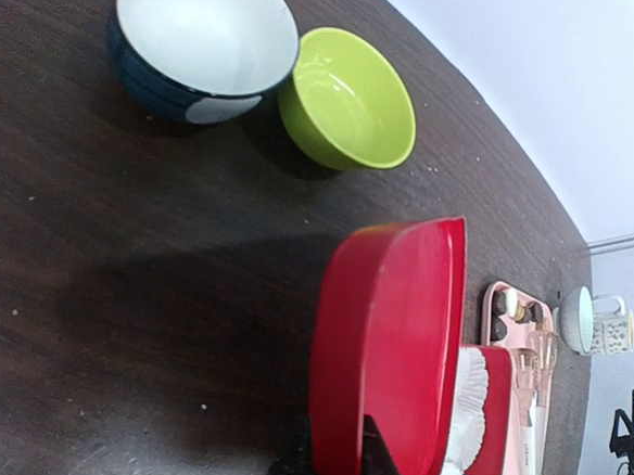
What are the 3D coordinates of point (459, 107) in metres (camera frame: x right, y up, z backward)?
(0.191, 0.175, -0.446)

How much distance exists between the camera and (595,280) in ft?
2.558

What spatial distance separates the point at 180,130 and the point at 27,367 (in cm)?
16.5

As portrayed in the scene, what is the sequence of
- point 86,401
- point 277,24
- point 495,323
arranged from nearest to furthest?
point 86,401 < point 277,24 < point 495,323

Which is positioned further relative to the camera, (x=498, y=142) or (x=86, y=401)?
(x=498, y=142)

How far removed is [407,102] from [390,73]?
1.13 inches

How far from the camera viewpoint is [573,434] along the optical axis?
54.4 centimetres

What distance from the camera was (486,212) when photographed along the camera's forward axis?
42.7 cm

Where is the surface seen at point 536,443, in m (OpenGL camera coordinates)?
(0.300, -0.283, -0.384)

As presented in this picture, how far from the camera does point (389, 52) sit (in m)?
0.374

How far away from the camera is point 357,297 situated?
0.240 feet

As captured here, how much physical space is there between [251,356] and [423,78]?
371mm

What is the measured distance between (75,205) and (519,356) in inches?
18.02

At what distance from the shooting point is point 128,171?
191 millimetres

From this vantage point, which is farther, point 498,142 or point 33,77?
point 498,142

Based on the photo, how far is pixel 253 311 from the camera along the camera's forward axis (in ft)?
0.728

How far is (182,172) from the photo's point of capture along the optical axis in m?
0.212

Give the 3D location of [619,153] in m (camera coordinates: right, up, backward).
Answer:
(0.578, 0.164, -0.522)

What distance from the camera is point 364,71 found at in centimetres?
27.8

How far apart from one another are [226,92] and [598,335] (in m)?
0.741

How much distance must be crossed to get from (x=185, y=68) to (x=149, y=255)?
119 millimetres

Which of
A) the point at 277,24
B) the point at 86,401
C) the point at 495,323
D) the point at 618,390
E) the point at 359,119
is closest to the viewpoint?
the point at 86,401

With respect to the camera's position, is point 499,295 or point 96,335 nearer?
point 96,335
